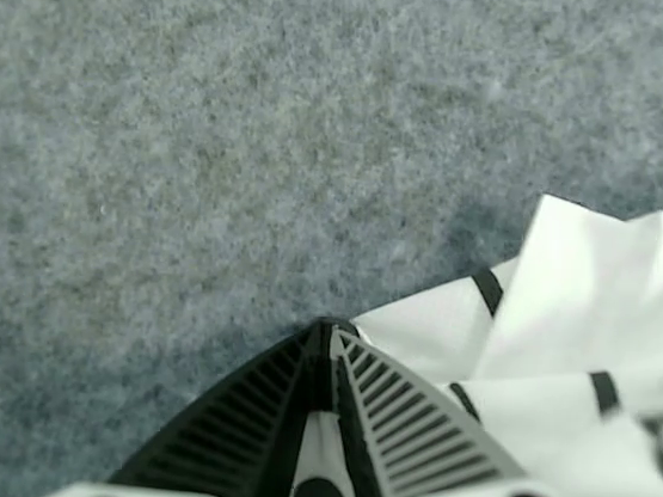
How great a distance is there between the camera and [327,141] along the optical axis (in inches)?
5.03

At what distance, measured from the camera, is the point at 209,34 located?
5.22 inches

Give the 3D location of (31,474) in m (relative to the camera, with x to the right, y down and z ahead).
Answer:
(-0.066, 0.050, 0.120)

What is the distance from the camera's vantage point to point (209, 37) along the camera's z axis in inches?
5.22

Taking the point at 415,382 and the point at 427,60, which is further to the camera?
the point at 427,60

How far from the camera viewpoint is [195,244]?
125mm

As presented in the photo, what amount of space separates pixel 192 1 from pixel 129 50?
0.063ft

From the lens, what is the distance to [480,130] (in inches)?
5.07

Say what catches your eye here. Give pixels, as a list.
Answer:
- white shirt [589,366]

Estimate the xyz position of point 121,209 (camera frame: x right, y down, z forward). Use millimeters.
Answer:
(-48, -9, 127)

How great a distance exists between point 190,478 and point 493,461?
4.6 cm

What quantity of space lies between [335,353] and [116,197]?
0.06m

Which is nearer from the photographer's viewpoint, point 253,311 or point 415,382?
point 415,382

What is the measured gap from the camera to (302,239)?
12.5cm

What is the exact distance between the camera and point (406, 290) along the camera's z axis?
12.2cm

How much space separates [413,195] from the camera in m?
0.12

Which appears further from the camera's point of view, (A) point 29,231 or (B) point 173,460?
(A) point 29,231

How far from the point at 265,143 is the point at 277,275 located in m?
0.03
